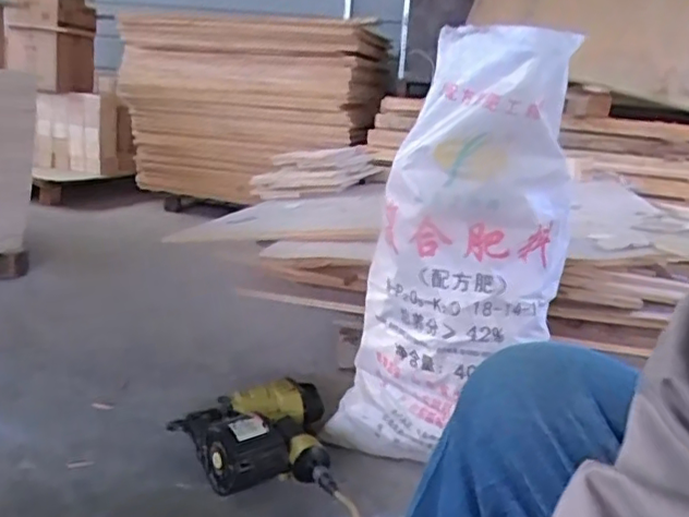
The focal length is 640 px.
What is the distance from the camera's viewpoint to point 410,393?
3.913 ft

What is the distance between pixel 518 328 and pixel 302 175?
1302 mm

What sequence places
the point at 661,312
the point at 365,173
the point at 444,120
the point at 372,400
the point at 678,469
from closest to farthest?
the point at 678,469
the point at 444,120
the point at 372,400
the point at 661,312
the point at 365,173

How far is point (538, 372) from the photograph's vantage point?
1.637ft

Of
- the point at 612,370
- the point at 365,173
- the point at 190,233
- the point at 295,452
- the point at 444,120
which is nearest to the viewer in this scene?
the point at 612,370

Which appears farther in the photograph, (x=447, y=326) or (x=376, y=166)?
(x=376, y=166)

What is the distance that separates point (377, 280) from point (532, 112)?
423 mm

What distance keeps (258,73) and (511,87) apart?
2.078 metres

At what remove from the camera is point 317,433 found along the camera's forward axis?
1339 mm

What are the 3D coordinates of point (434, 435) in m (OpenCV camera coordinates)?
(0.166, 0.326, 1.176)

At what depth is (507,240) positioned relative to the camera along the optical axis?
107.3 centimetres

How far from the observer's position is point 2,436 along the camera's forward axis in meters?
1.247

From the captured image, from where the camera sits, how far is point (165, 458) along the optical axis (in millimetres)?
1237

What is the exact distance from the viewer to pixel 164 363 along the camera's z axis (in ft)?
5.772

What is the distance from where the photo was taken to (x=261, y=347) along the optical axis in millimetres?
1677

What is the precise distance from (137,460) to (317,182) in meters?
1.264

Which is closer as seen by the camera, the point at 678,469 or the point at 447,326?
the point at 678,469

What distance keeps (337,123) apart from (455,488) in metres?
2.477

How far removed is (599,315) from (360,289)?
0.555 m

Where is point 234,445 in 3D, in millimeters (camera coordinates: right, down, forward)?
(-189, 322, 1099)

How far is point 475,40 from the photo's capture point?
106.2 cm

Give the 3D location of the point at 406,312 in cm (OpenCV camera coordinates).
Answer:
(11.2, 9.8, 115.6)

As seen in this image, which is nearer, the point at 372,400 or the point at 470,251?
the point at 470,251
